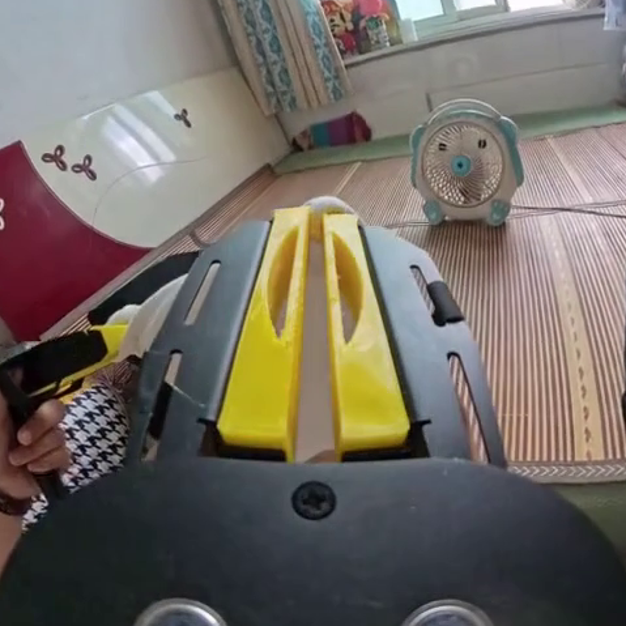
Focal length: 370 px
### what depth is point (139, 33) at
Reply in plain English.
Approximately 116.1 cm.

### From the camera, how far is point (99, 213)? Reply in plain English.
Approximately 108.9 cm.

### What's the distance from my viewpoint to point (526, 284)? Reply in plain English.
It's 66.9 cm away.

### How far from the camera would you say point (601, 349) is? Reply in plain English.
49.1 cm.

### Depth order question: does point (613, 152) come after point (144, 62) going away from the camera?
Nope.

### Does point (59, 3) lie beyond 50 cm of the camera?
Yep.

